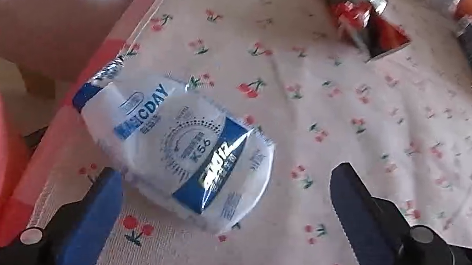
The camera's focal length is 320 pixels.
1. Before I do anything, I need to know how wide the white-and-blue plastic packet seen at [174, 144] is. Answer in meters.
Probably around 0.049 meters.
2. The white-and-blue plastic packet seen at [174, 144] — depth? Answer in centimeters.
The depth is 12.6 centimeters.
